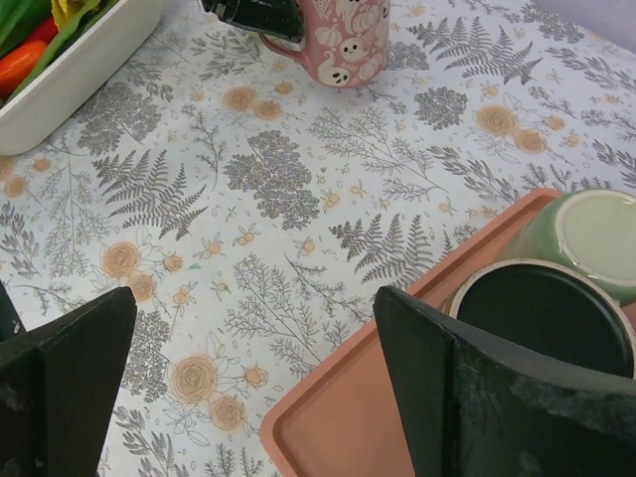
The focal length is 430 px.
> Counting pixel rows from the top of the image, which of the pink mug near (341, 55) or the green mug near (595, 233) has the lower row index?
the pink mug
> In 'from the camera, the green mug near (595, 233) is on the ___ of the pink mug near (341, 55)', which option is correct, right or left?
right
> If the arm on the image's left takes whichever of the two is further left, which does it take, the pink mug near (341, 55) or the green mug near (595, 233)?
the pink mug
